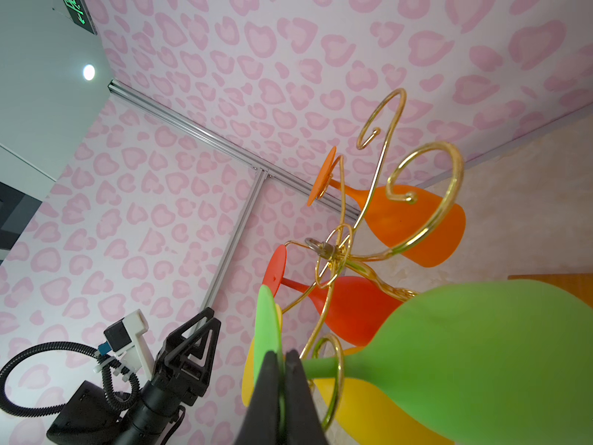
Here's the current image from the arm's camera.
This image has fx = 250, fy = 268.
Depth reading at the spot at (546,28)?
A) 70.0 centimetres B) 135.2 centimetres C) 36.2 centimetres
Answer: C
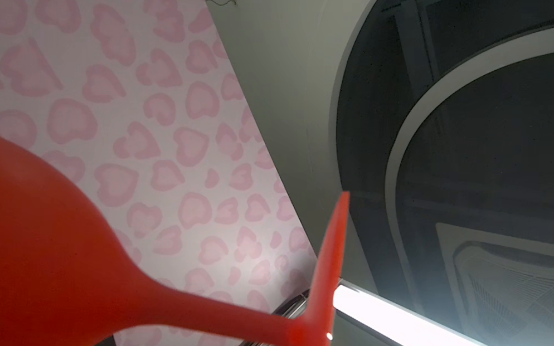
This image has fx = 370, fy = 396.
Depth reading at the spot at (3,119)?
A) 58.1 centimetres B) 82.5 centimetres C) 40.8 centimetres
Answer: A
